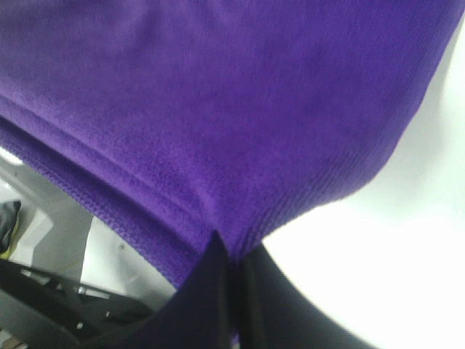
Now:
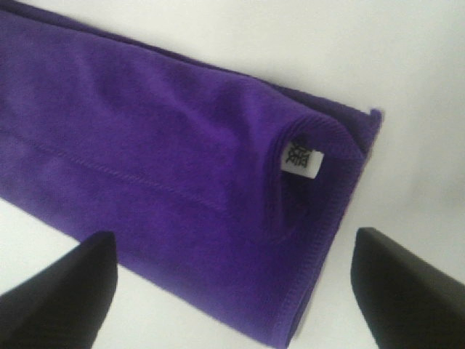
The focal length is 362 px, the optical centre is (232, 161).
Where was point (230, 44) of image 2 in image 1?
out of view
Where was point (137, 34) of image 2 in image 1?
out of view
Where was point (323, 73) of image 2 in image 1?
out of view
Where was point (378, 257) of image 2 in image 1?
on the gripper
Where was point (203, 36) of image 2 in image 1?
out of view
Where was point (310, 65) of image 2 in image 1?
out of view
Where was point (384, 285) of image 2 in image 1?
on the gripper
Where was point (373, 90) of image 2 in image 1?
out of view
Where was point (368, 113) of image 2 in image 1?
out of view
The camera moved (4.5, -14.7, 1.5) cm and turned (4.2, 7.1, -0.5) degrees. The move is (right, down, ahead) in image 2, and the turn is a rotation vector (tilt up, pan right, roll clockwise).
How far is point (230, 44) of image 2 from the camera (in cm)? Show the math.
Same point in image 1: out of view, so can't triangulate
Estimated depth ≈ 17.5 cm
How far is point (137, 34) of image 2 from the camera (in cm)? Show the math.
Same point in image 1: out of view, so can't triangulate
Estimated depth ≈ 19.1 cm
